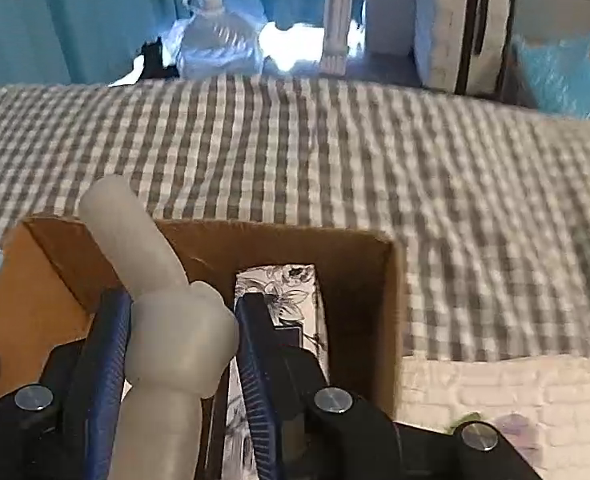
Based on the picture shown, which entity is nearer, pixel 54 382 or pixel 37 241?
pixel 54 382

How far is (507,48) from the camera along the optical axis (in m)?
1.48

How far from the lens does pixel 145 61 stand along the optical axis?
1831 millimetres

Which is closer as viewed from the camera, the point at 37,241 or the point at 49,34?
the point at 37,241

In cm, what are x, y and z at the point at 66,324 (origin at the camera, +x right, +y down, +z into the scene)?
(-15.5, 6.2, 31.3)

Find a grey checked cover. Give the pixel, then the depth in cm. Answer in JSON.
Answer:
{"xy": [503, 184], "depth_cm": 41.9}

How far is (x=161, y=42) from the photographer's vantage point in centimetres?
189.4

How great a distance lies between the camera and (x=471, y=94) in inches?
64.29

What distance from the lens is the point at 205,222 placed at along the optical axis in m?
0.26

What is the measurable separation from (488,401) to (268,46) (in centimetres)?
193.3

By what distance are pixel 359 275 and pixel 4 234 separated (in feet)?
1.02

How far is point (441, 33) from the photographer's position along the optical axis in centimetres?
149.9

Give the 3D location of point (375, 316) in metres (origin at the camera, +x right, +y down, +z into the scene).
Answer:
(0.046, 0.043, 0.274)

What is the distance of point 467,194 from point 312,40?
1765mm

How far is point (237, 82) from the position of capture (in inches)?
19.35

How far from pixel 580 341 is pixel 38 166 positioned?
503 millimetres

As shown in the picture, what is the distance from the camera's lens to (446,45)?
60.09 inches

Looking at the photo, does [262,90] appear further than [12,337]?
Yes
